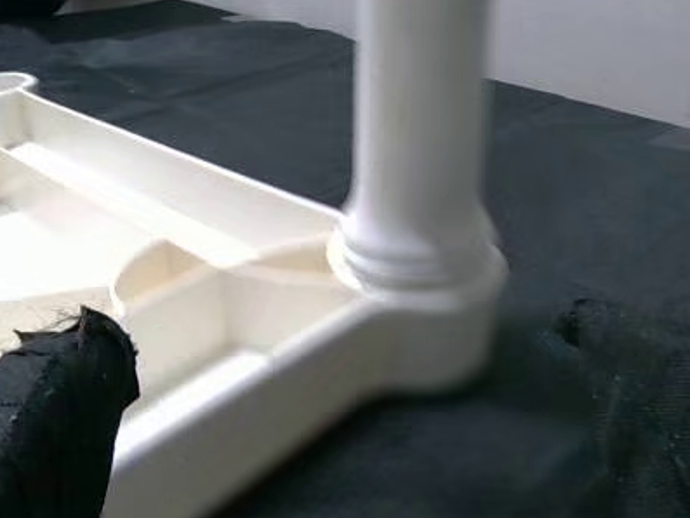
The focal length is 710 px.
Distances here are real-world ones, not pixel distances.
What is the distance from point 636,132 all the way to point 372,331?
30.9 cm

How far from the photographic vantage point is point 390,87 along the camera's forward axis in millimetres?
201

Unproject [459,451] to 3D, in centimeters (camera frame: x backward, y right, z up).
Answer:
(-21.2, 3.4, -5.7)

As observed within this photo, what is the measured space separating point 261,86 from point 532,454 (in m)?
0.400

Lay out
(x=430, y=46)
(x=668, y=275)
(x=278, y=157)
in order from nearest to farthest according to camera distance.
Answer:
(x=430, y=46), (x=668, y=275), (x=278, y=157)

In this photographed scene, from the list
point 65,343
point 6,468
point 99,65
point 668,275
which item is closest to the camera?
point 6,468

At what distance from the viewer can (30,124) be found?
40.7cm

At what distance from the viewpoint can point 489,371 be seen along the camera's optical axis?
242mm

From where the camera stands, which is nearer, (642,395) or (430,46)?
(642,395)

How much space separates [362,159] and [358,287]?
0.041 m

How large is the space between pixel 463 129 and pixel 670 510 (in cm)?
14.5

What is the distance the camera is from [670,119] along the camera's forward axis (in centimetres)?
50.5

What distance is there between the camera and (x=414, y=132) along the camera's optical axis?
20.4 cm

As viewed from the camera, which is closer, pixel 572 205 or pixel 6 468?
pixel 6 468

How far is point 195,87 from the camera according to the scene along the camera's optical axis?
0.539 meters

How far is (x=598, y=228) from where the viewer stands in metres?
0.337

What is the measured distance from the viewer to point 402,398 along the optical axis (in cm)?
23.0

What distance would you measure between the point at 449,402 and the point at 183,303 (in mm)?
92

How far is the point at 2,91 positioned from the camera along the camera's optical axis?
0.425m

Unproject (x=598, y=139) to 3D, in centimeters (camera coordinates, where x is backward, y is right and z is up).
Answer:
(-44.7, 15.6, 7.4)

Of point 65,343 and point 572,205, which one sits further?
point 572,205

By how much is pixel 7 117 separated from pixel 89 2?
1.839 feet

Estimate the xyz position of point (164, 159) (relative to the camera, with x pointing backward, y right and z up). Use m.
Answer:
(-0.325, -0.085, 0.046)
